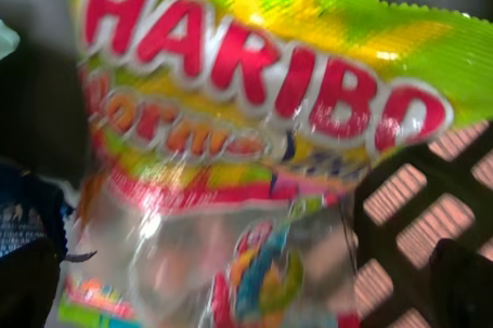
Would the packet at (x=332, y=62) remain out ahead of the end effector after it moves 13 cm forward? No.
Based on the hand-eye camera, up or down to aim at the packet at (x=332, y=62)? Up.
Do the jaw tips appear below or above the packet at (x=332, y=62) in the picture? Below.
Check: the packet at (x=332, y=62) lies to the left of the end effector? No.
